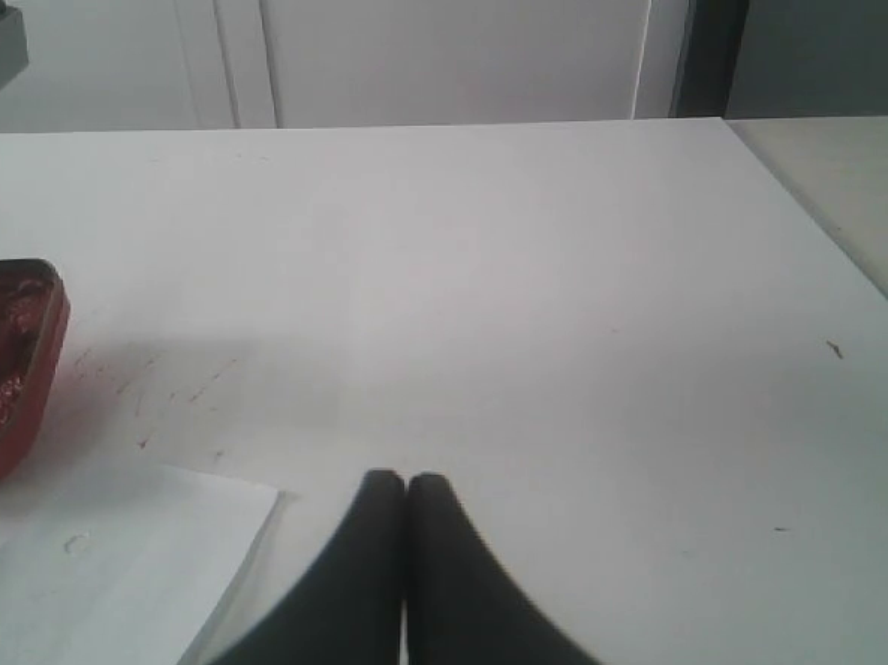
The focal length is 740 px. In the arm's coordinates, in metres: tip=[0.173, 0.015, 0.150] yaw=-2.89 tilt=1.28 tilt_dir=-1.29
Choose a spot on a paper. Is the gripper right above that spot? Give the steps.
Paper: at (95, 583)
Where the gripper would land: below the picture
Gap right in the picture ≈ -0.142 m
Gap up in the picture ≈ 0.109 m
Picture right, in the arm's axes = (cos(yaw), sin(yaw)) = (cos(-2.89), sin(-2.89)) = (-0.969, -0.249)
Picture up, in the arm's axes = (-sin(yaw), cos(yaw)) = (0.249, -0.969)
Move = gap right × picture right + gap up × picture up = -0.142 × (-0.969, -0.249) + 0.109 × (0.249, -0.969) = (0.165, -0.070) m
Target = tip + move = (0.173, 0.015) + (0.165, -0.070) = (0.338, -0.055) m
Distance to move = √(0.165² + (-0.070)²) = 0.179 m
Lined up (within 0.02 m)? 0.179 ≥ 0.02, so no
